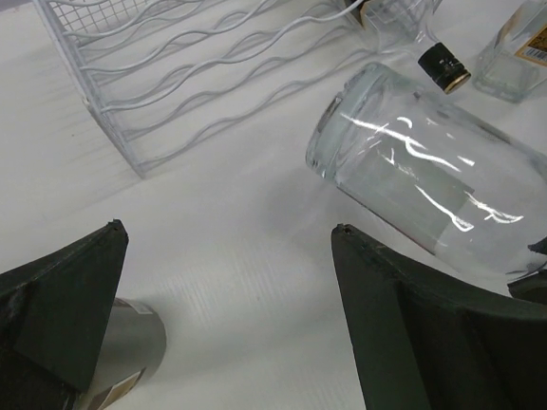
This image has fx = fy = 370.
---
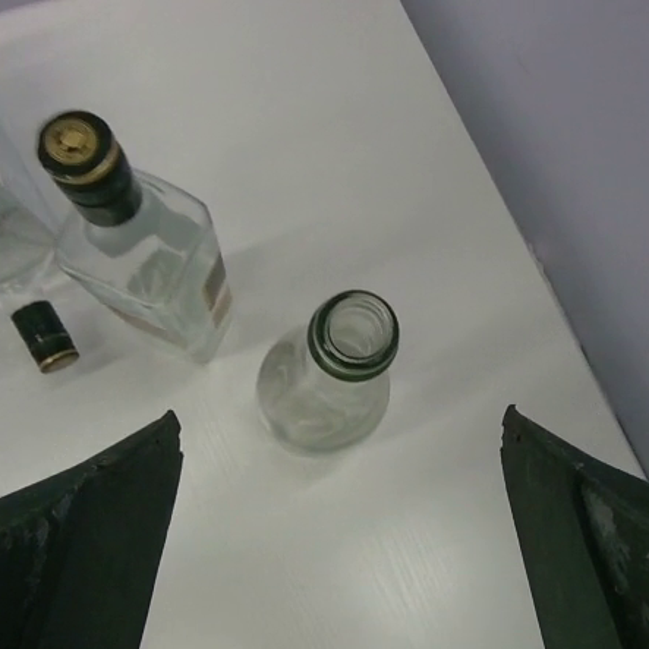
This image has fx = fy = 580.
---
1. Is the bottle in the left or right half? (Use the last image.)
left
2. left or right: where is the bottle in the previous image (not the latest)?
right
